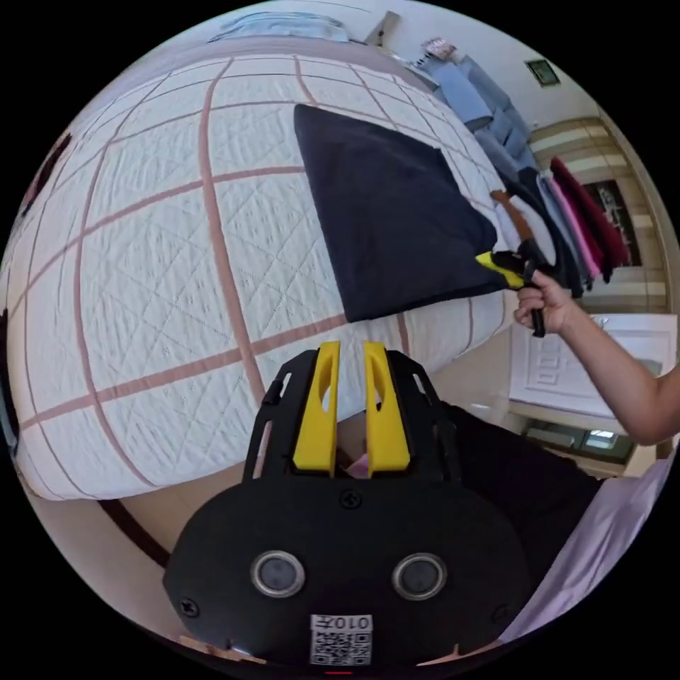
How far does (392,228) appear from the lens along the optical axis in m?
0.201

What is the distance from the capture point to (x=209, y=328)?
0.458ft

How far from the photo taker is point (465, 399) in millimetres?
1170

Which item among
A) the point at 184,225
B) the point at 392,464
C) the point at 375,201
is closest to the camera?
the point at 392,464

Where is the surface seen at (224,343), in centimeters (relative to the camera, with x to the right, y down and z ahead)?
(-9.6, -0.3, 14.5)

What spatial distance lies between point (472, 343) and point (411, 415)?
12.59 inches

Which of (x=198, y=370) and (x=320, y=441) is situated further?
(x=198, y=370)

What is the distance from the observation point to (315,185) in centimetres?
16.2

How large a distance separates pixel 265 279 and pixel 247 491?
155 mm

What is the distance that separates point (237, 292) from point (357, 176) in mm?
188

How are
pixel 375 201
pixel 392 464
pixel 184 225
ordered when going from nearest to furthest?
pixel 392 464, pixel 184 225, pixel 375 201

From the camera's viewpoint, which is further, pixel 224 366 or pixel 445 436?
pixel 224 366

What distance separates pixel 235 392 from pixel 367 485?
0.140 m

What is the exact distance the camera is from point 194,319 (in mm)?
134

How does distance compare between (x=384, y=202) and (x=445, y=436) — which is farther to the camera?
(x=384, y=202)

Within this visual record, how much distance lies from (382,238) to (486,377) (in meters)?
1.607

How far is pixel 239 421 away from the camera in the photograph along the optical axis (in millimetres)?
153

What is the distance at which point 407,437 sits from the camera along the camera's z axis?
68 mm

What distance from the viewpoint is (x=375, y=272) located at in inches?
7.53

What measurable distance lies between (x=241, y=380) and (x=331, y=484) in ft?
0.429

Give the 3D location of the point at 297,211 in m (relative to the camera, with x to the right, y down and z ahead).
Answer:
(-0.043, -0.132, 0.165)

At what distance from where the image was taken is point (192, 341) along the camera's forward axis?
134mm

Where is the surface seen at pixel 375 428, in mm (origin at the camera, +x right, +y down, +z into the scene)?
(13, 32, 73)
